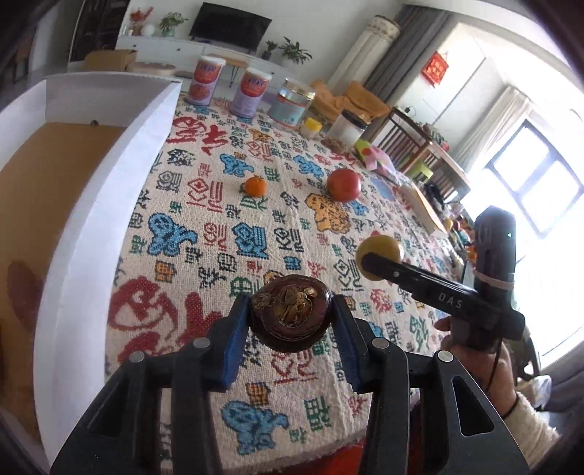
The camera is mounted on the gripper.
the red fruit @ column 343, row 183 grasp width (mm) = 64
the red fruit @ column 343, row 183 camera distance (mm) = 391
